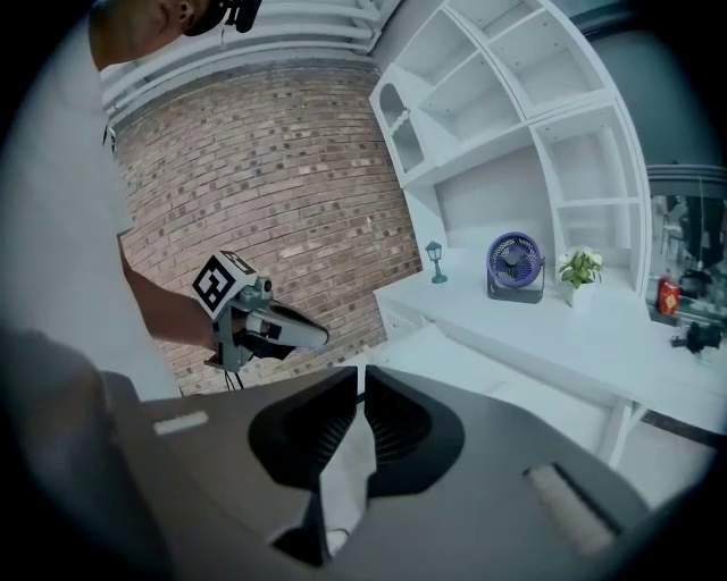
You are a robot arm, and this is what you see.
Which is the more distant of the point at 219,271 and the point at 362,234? point at 362,234
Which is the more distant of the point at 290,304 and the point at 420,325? point at 290,304
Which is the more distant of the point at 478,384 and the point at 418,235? point at 418,235
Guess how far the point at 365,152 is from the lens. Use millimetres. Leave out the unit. 913
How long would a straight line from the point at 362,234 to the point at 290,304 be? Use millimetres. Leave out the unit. 576
